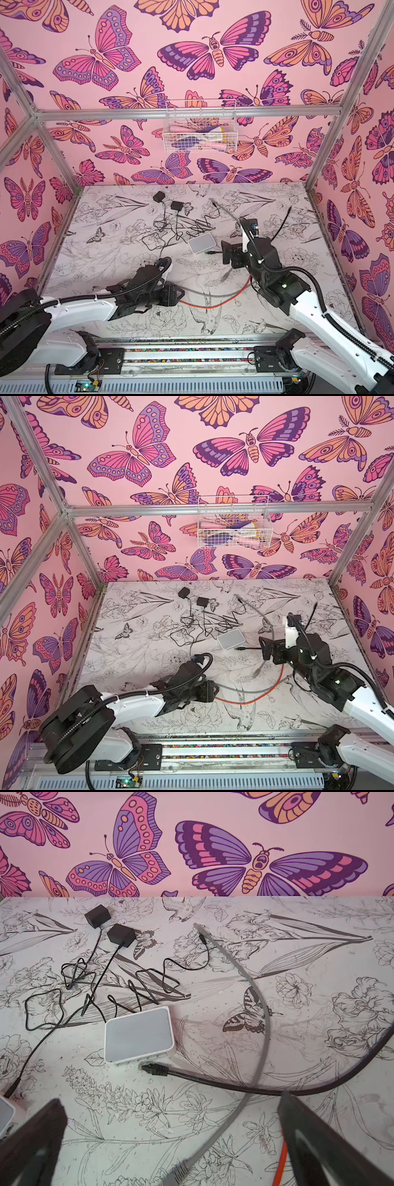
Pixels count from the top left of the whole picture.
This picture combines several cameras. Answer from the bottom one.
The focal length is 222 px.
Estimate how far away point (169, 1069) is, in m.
0.304
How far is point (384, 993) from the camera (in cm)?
33.1
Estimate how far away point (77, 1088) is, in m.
0.321
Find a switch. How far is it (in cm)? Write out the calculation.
Location: (137, 1036)
Endpoints: (104, 1047), (172, 1030)
Size in the image = sqrt((172 - 104)^2 + (1047 - 1030)^2) = 70 px
Actual size ≈ 10.3 cm
Depth = focal length * actual size / size in the image = 222 * 10.3 / 70 = 32.7 cm
